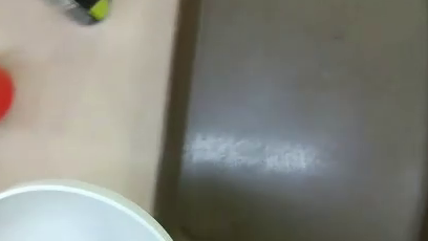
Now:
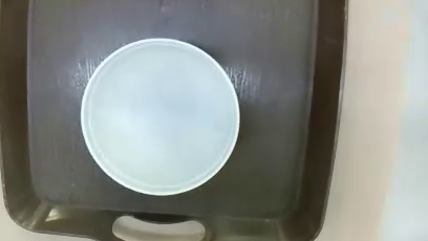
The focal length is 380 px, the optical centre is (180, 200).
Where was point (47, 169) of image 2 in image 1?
[194, 205]
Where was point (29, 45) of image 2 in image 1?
[192, 85]
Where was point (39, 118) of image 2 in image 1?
[193, 156]
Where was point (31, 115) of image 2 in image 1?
[186, 152]
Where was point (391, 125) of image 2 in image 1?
out of view
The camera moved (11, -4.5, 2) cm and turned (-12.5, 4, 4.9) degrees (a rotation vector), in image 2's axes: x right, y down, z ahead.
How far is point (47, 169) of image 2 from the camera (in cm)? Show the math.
Match in image 1: (194, 205)
Lens distortion: too large to triangulate
Depth ≈ 34.1 cm
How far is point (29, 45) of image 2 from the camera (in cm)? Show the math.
Match in image 1: (192, 85)
Lens distortion: too large to triangulate
Depth ≈ 30.3 cm
